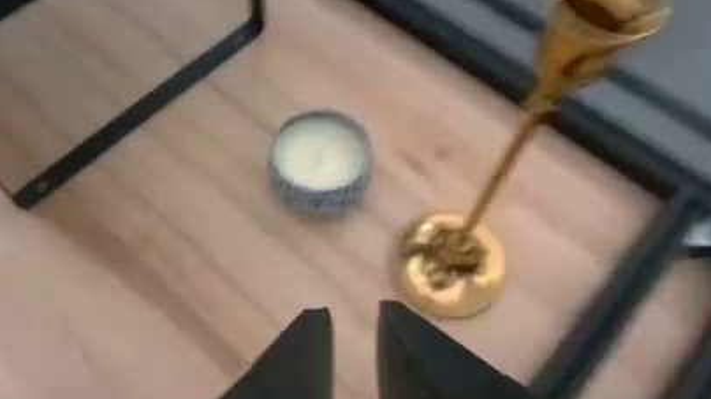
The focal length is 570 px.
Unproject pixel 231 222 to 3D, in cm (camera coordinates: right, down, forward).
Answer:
(-7.6, 1.4, 34.4)

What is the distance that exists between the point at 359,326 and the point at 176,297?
0.346 ft

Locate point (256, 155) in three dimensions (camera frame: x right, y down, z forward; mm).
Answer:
(-65, -28, 370)

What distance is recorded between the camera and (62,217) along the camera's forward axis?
0.335 meters

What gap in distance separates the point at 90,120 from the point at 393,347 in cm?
34.4

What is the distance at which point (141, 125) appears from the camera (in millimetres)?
374

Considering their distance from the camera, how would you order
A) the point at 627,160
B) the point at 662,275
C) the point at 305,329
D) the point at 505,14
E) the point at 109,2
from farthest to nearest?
the point at 505,14, the point at 109,2, the point at 627,160, the point at 662,275, the point at 305,329

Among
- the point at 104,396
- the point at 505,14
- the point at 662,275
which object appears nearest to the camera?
the point at 104,396

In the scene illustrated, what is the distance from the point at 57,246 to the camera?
0.325 m

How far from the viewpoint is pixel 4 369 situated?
11.31 inches

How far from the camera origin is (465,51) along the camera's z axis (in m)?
0.410

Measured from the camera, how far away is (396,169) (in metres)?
0.374

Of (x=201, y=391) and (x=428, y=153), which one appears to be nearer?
(x=201, y=391)

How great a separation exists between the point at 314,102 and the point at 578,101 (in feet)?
0.574

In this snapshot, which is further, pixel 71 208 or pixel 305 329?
pixel 71 208

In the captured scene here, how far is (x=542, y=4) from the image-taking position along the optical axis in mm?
1715

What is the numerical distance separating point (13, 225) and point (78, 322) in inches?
3.14

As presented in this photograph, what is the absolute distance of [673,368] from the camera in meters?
0.325

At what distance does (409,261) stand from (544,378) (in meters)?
0.095

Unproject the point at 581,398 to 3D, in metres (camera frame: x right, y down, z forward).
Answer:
(0.120, 0.106, 0.310)

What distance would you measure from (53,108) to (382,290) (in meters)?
0.254

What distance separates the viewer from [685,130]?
1519 millimetres

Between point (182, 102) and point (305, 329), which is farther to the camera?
point (182, 102)
